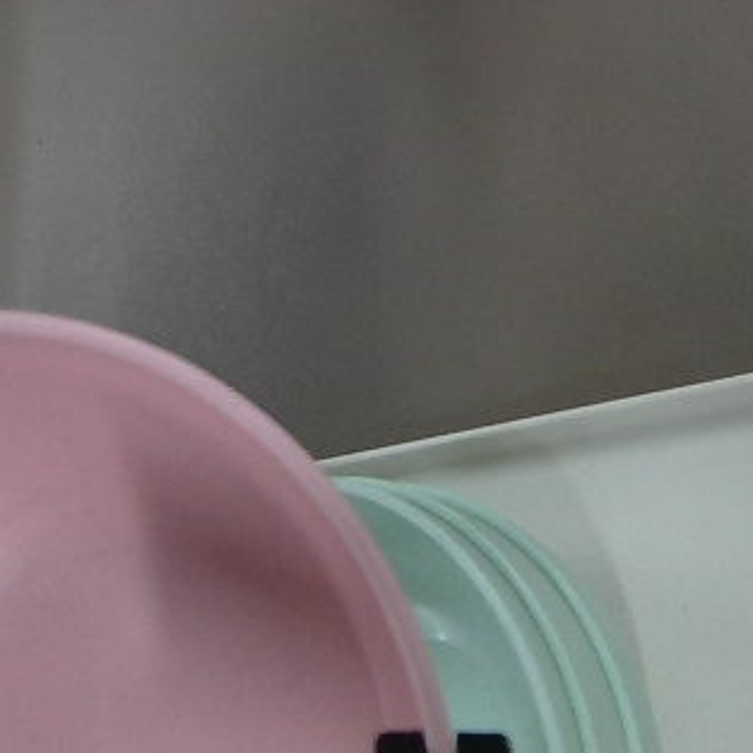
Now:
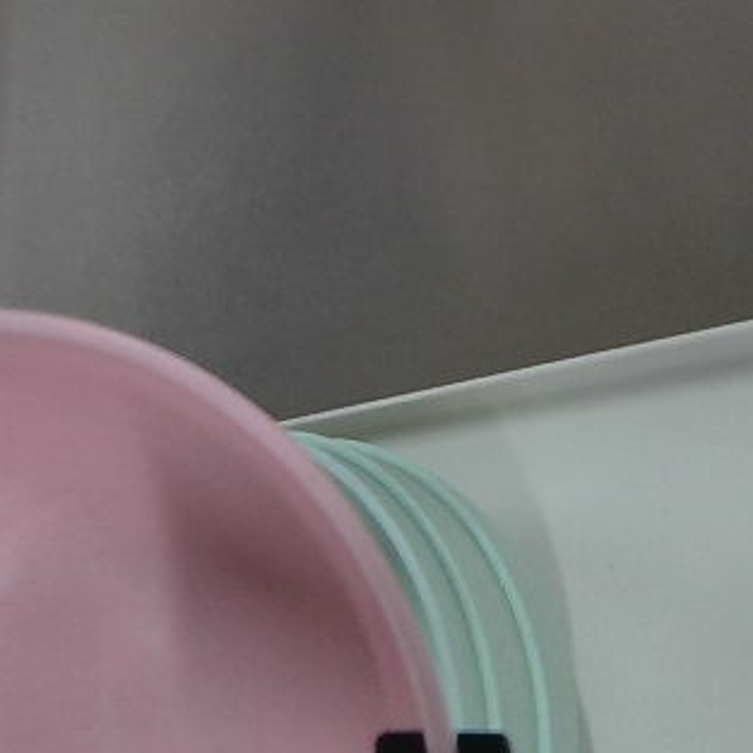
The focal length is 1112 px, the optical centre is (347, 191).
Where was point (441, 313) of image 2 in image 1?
[494, 347]
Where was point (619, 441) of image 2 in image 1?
[689, 480]
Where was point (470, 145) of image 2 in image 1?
[520, 173]
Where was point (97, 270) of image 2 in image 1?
[125, 299]
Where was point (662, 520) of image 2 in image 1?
[738, 563]
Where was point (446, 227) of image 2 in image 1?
[496, 257]
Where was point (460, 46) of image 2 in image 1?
[506, 72]
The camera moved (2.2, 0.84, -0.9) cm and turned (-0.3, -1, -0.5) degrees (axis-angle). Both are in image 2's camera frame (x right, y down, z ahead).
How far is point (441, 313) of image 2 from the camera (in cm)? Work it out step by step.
Same point in image 1: (494, 347)
Lens distortion: small
Corrected for the turn = (494, 347) rotated by (0.3, 1, 0.5) degrees = (512, 343)
Shift in x = 512 - 441 = 71 px
Pixels from centre = 512 - 347 = 165 px
Depth = (focal length * move right - pixels from centre * move ahead) / shift = (1112 * 2.2 - 165 * (-0.9)) / 71 = (2446.4 - (-148.5)) / 71 = 2594.9 / 71 = 36.5 cm
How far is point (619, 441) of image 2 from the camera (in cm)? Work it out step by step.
Same point in image 1: (689, 480)
Lens distortion: small
Corrected for the turn = (689, 480) rotated by (0.3, 1, 0.5) degrees = (707, 478)
Shift in x = 707 - 619 = 88 px
Pixels from centre = 707 - 347 = 360 px
Depth = (focal length * move right - pixels from centre * move ahead) / shift = (1112 * 2.2 - 360 * (-0.9)) / 88 = (2446.4 - (-324)) / 88 = 2770.4 / 88 = 31.5 cm
